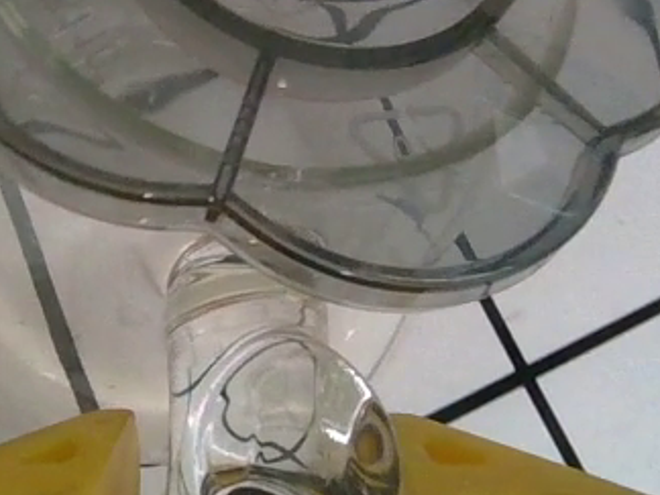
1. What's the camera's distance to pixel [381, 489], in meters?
0.081 meters
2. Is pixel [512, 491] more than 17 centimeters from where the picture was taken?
no
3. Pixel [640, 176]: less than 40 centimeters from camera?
yes
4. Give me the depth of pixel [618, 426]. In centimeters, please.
21.4 centimeters
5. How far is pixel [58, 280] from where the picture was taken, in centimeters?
17.8 centimeters
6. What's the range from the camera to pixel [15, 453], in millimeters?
79 millimeters
